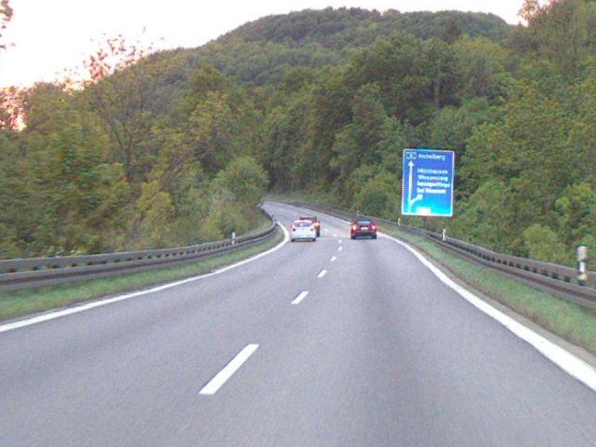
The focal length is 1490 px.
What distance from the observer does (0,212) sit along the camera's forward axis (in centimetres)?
4703

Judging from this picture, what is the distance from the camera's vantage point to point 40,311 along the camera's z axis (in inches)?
1081

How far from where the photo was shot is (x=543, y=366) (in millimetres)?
17230

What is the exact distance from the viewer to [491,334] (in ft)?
72.3

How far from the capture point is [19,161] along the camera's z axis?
49341 millimetres

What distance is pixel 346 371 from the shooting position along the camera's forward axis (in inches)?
635

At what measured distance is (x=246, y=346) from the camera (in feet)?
63.2
